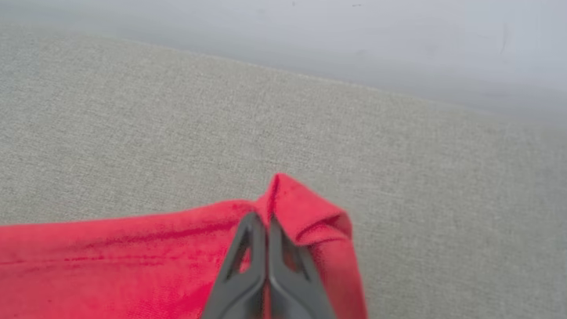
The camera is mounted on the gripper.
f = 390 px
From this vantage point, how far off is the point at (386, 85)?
About 516mm.
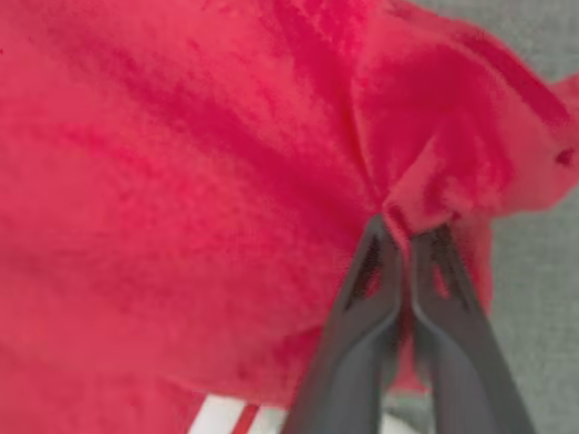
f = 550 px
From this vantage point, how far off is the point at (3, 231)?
About 153mm.
